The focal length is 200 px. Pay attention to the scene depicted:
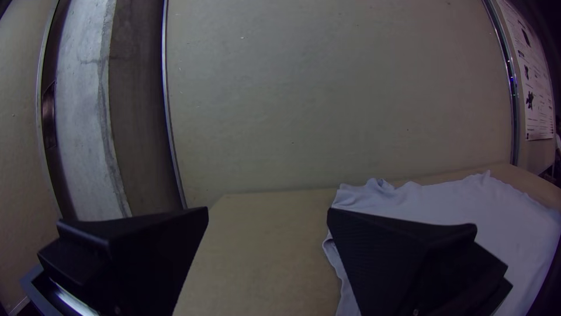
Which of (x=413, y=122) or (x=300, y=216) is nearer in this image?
(x=300, y=216)

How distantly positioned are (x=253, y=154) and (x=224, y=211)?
0.646ft

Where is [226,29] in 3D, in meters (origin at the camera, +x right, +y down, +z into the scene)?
(-0.128, -0.405, 0.521)

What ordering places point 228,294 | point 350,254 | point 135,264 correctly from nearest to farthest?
point 135,264 → point 350,254 → point 228,294

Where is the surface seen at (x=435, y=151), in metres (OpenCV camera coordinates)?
(0.549, -0.028, 0.495)

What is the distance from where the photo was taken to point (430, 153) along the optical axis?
0.499 metres

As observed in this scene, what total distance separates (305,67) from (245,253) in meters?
0.487

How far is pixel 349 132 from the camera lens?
53.8cm

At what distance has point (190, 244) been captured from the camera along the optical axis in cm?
7.8

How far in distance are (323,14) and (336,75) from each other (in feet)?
0.659

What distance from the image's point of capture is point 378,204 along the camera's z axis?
14.77 inches

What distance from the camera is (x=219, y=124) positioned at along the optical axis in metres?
0.590

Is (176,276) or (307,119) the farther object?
(307,119)

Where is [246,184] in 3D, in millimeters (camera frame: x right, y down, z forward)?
(-66, 72, 619)

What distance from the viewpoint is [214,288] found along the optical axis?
231 millimetres

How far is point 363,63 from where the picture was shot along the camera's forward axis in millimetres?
488

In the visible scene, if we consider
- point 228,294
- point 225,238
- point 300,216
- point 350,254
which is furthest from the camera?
point 300,216

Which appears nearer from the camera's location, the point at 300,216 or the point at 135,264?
the point at 135,264

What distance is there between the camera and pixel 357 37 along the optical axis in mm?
472

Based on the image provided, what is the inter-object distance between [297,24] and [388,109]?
36.5cm

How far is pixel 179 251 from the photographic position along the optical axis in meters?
0.069

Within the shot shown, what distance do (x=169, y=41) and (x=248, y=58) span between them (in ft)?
1.000

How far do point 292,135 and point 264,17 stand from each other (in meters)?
0.374
